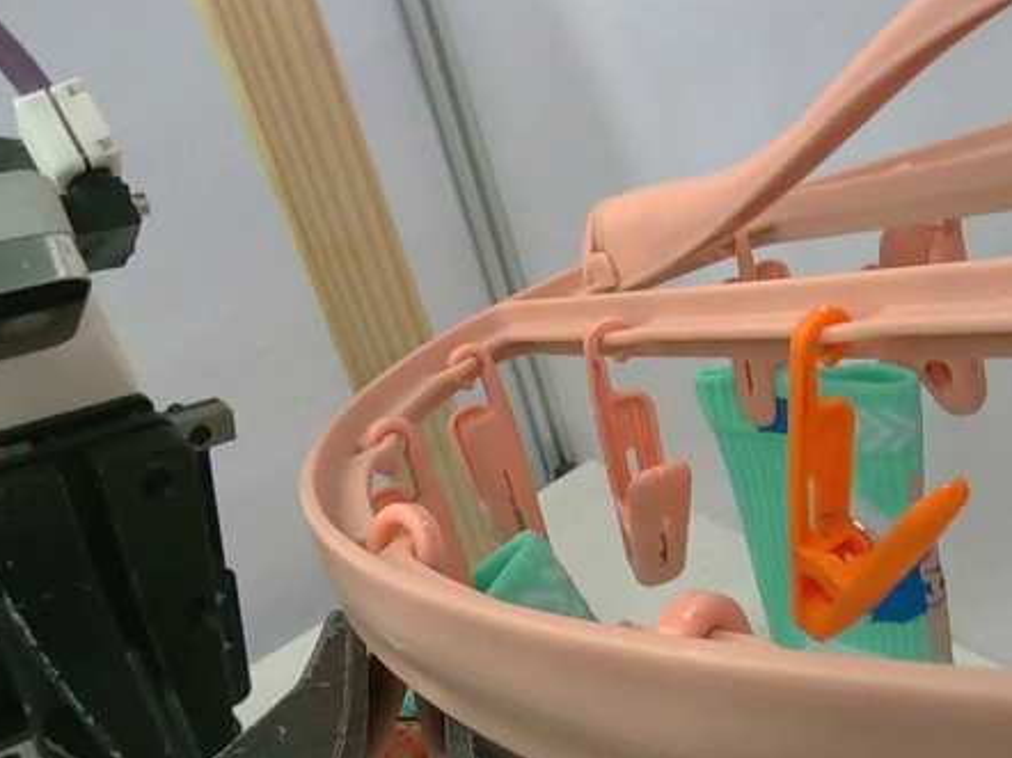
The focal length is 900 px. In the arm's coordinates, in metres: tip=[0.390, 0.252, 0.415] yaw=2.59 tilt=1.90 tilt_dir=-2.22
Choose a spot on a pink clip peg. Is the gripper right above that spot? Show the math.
Pink clip peg: pixel (488, 436)
Going straight down, the gripper lands at: (417, 635)
Gap right in the image ≈ 0.015 m
Gap up in the image ≈ 0.067 m
Image right, in the arm's axes = (cos(yaw), sin(yaw)) = (cos(2.59), sin(2.59)) = (-0.852, 0.524)
Image up, in the arm's axes = (-sin(yaw), cos(yaw)) = (-0.524, -0.852)
Move = gap right * image right + gap up * image up = 0.015 * (-0.852, 0.524) + 0.067 * (-0.524, -0.852) = (-0.048, -0.049) m
New position = tip + move = (0.390, 0.252) + (-0.048, -0.049) = (0.342, 0.203) m
Distance to move = sqrt((-0.048)^2 + (-0.049)^2) = 0.069 m
Lined up (within 0.02 m)? 0.069 >= 0.02, so no
